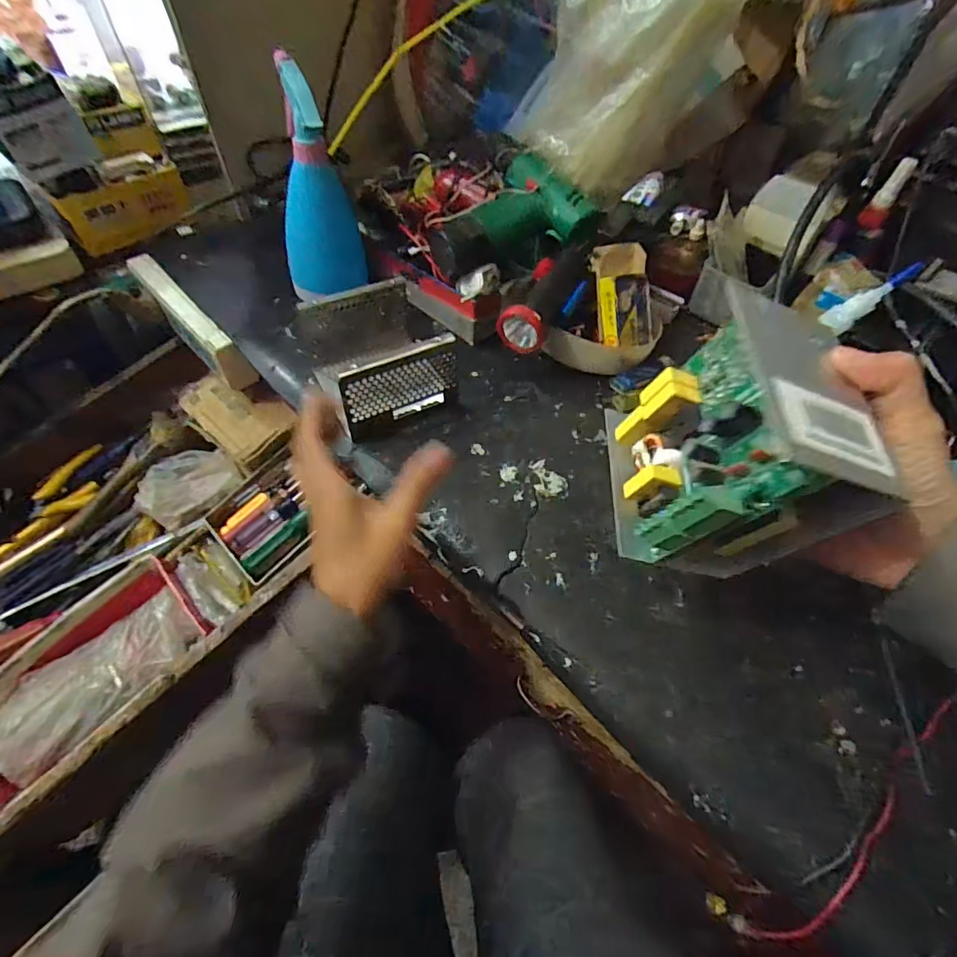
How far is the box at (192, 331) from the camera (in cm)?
55.0
